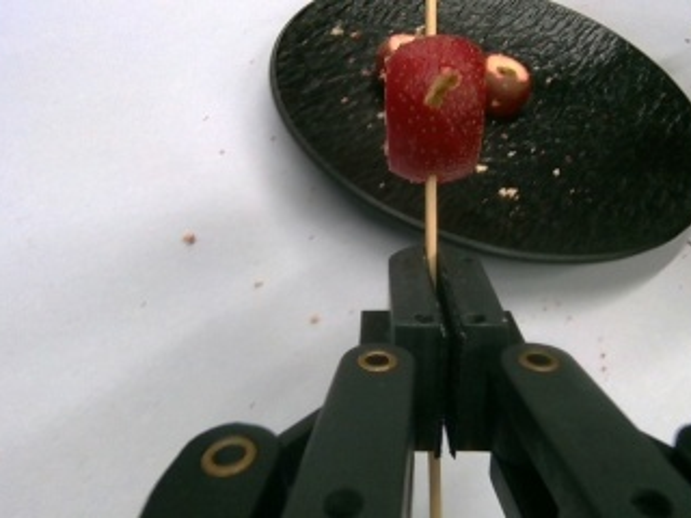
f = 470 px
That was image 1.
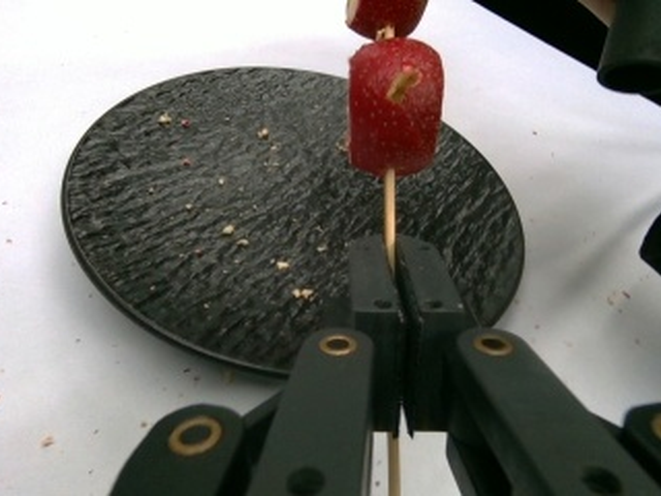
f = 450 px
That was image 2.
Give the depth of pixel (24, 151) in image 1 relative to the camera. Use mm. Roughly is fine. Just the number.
196

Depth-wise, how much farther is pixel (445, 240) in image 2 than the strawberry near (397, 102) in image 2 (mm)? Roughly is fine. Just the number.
122

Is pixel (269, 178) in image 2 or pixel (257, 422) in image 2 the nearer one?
pixel (257, 422) in image 2

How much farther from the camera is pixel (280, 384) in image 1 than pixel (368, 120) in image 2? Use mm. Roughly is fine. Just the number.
53

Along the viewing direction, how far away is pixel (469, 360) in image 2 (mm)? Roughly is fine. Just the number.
67

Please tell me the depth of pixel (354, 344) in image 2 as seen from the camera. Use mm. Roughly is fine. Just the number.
72

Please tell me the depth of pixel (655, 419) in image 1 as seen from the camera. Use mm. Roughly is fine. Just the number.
148

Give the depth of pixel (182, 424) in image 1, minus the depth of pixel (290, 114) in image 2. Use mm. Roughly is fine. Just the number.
-126

